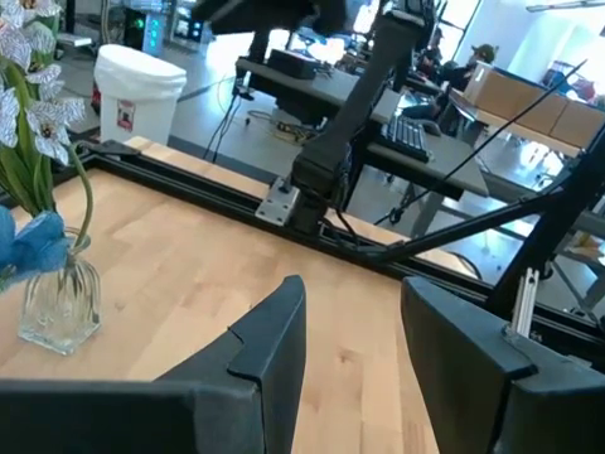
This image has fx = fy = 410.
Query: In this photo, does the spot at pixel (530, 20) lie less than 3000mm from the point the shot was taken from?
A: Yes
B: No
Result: B
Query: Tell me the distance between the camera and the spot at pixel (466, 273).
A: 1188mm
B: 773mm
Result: B
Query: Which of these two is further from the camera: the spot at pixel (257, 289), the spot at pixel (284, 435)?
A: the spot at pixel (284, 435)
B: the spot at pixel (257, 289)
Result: B
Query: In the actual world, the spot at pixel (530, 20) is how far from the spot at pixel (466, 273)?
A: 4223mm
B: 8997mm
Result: A
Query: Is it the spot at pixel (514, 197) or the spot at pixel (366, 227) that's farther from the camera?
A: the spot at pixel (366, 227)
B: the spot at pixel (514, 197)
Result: B
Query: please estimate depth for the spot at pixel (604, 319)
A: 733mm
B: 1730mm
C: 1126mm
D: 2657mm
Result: A
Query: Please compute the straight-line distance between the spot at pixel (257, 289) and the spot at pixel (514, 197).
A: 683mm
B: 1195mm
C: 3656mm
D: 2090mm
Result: D
